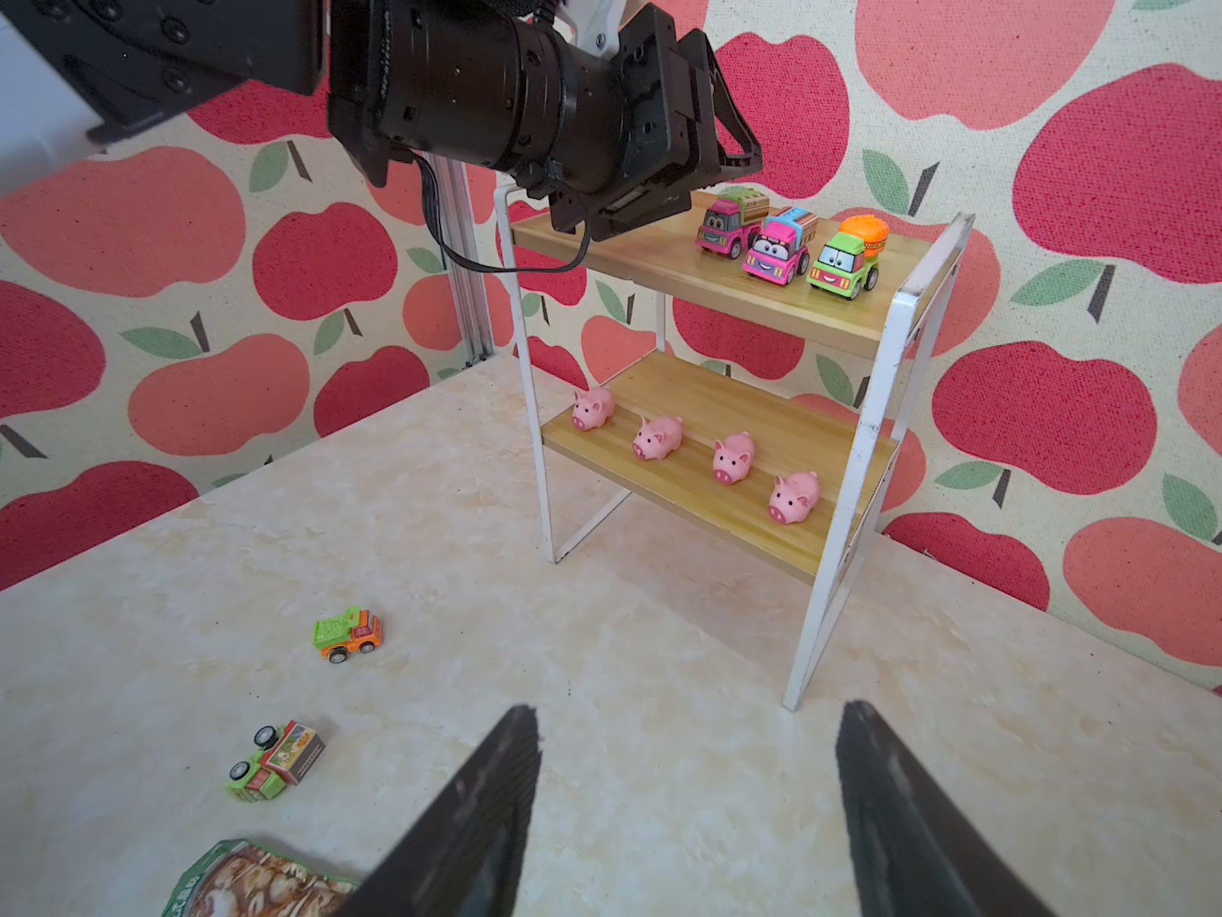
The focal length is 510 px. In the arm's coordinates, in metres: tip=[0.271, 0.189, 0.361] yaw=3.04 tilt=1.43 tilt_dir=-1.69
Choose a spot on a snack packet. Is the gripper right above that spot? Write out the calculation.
Snack packet: pixel (257, 881)
Going straight down, the gripper lands: below the picture
Gap right in the picture ~ -0.258 m
Gap up in the picture ~ 0.074 m
Picture right, in the arm's axes = (cos(yaw), sin(yaw)) = (cos(3.04), sin(3.04)) = (-0.995, 0.101)
Picture up, in the arm's axes = (-sin(yaw), cos(yaw)) = (-0.101, -0.995)
Move = gap right * picture right + gap up * picture up = -0.258 * (-0.995, 0.101) + 0.074 * (-0.101, -0.995) = (0.249, -0.100) m
Goal = tip + move = (0.271, 0.189) + (0.249, -0.100) = (0.520, 0.089) m
Distance to move = sqrt(0.249**2 + (-0.100)**2) = 0.268 m
Lined up (within 0.02 m)? 0.268 >= 0.02, so no
